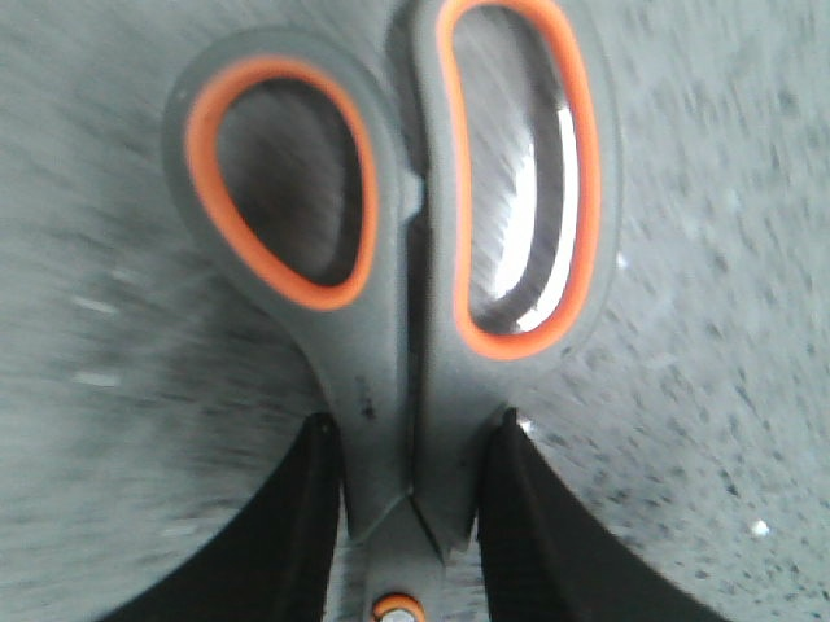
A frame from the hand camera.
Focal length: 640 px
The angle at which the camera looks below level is 78 degrees.
